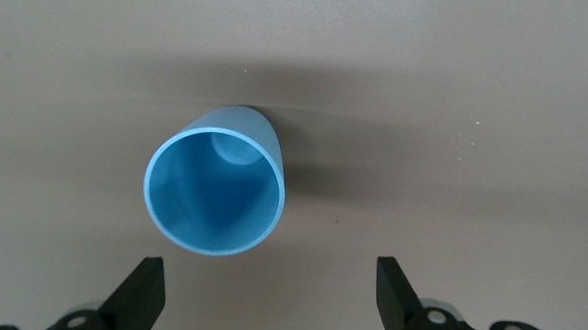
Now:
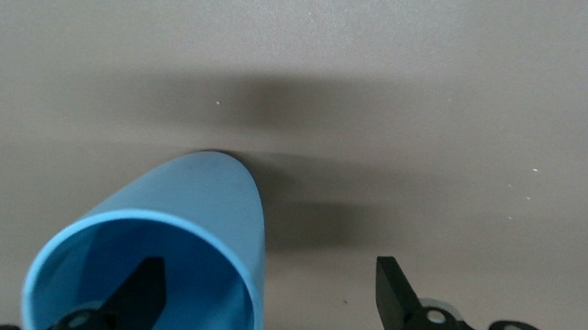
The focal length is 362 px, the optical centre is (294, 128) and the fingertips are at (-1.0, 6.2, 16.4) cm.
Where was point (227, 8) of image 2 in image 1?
[253, 2]
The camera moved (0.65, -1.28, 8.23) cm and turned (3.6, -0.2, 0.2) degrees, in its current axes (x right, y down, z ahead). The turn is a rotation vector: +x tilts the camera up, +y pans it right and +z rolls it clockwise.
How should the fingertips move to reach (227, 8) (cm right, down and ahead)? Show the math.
In image 1: (253, 2)
Lens distortion: small
Corrected for the turn = (253, 2) rotated by (-3.6, 0.2, -0.2) degrees = (255, 27)
Parallax in x = 255 - 227 = 28 px
Pixels from centre = 255 - 294 = -39 px
Depth = (focal length × move right - pixels from centre × move ahead) / parallax = (362 × 0.65 - (-39) × 8.23) / 28 = (235.3 - (-320.97)) / 28 = 556.27 / 28 = 19.9 cm
Right of the camera = (x - centre x) × depth / focal length = (227 - 294) × 19.9 / 362 = -3.7 cm
Down from the camera = (y - centre y) × depth / focal length = (8 - 128) × 19.9 / 362 = -6.6 cm
Offset = (right, down, depth) - fingertips = (-3.7, -6.6, 19.9) - (-1.0, 6.2, 16.4) = (-2.7, -12.8, 3.5) cm
Between the fingers? no
